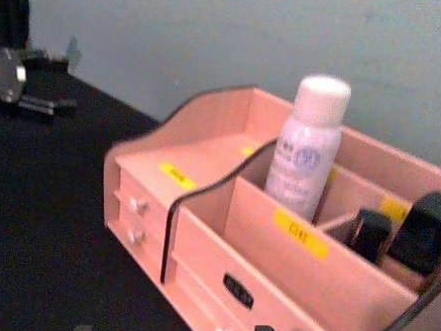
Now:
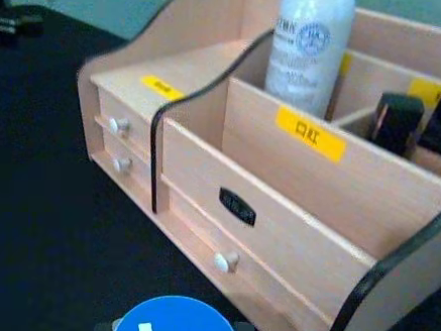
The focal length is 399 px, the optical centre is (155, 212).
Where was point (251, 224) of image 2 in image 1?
[249, 307]
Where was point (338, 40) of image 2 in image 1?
[326, 162]
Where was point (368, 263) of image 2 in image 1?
out of view
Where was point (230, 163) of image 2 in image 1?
[235, 255]
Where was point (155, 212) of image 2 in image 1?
[163, 282]
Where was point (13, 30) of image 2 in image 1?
[52, 112]
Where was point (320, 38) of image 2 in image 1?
[312, 160]
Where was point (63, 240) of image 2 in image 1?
[79, 301]
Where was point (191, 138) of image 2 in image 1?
[202, 228]
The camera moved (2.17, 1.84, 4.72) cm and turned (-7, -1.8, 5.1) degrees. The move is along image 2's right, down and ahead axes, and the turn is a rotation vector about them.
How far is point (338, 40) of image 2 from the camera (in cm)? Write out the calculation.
Same point in image 1: (326, 162)
Lens distortion: small
Without the rotation = (326, 162) rotated by (7, 1.8, -5.1) degrees = (338, 94)
Disparity in y = 94 - 40 = 54 px
Pixels from centre = 94 - 212 = -118 px
Depth = (focal length × move down - pixels from centre × move ahead) / disparity = (399 × 1.84 - (-118) × 4.72) / 54 = (734.16 - (-556.96)) / 54 = 1291.12 / 54 = 23.9 cm
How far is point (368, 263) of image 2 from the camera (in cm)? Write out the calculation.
Same point in image 1: out of view, so can't triangulate
Estimated depth ≈ 16.7 cm
